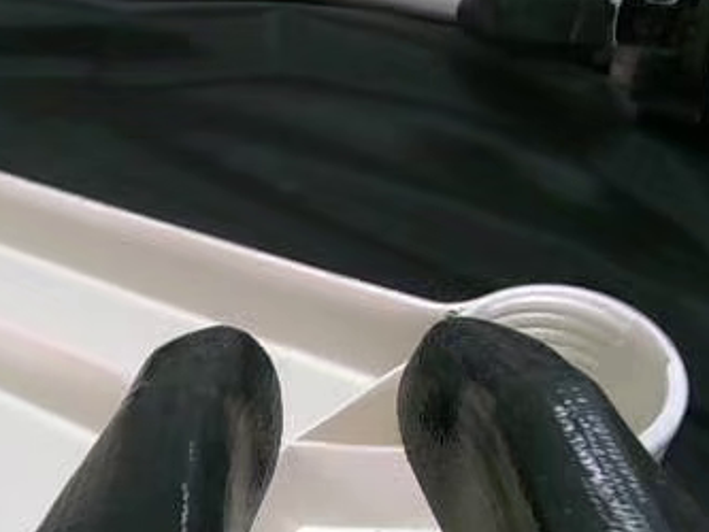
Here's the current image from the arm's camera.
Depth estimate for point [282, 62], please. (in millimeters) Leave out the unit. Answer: 376
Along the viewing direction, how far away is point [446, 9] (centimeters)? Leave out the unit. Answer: 37.4
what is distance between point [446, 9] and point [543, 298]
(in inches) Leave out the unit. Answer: 8.1
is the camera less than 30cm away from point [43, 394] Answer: Yes.
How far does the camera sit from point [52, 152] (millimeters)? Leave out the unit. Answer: 325
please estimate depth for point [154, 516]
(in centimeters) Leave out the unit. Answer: 6.1
